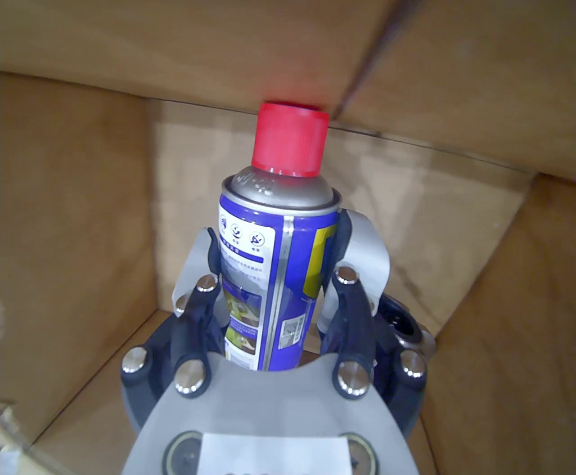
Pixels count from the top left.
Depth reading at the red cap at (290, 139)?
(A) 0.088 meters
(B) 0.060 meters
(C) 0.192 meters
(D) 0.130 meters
(A)
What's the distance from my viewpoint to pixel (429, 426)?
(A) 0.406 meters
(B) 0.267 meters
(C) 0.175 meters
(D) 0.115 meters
(C)
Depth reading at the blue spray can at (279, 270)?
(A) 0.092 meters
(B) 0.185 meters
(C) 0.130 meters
(A)
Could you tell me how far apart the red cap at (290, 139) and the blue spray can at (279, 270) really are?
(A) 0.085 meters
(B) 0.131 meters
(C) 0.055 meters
(C)
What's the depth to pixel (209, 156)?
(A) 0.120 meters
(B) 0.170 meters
(B)
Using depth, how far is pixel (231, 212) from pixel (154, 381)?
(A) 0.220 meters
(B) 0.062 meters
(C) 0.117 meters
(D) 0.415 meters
(B)
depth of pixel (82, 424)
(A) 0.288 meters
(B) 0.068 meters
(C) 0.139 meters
(C)
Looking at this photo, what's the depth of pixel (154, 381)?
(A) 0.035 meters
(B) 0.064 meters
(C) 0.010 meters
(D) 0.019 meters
(B)
